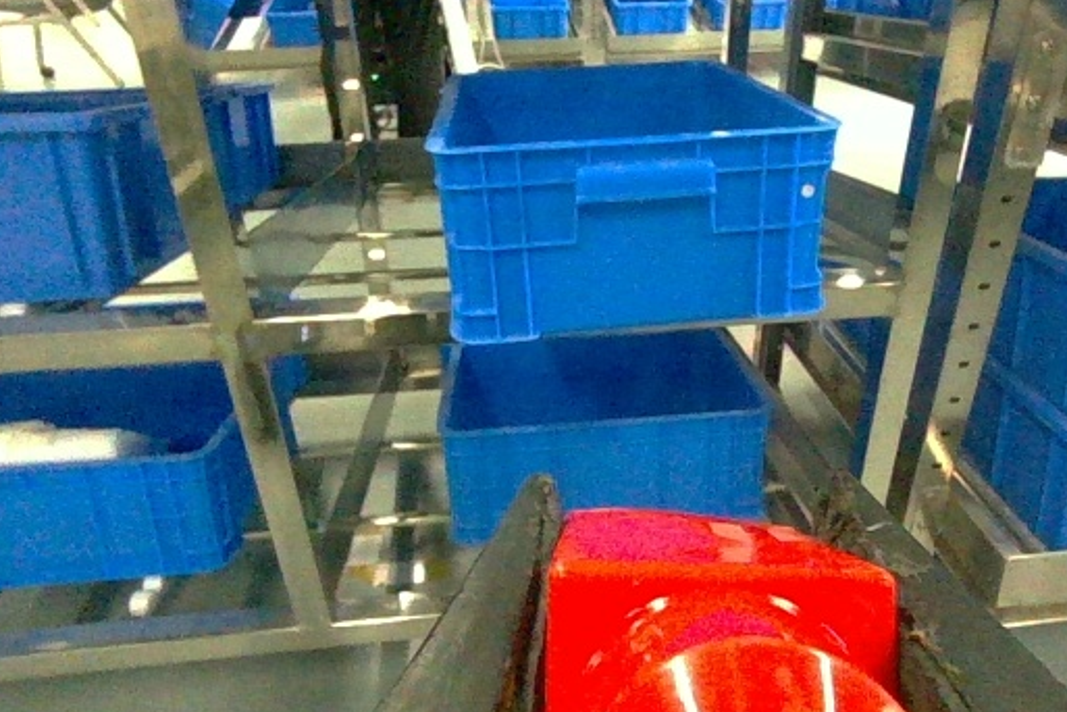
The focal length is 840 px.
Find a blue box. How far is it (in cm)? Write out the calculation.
Pixel: (668, 444)
Opposite edges: (445, 446), (768, 422)
Size in the image = sqrt((768 - 445)^2 + (446 - 422)^2) = 324 px
Actual size ≈ 40.0 cm
Distance from the camera = focal length * actual size / size in the image = 840 * 40.0 / 324 = 103.7 cm
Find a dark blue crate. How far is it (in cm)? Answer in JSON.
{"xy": [136, 517], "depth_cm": 99.4}
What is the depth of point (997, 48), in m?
0.762
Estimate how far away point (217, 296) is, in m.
0.739
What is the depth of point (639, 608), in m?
0.073
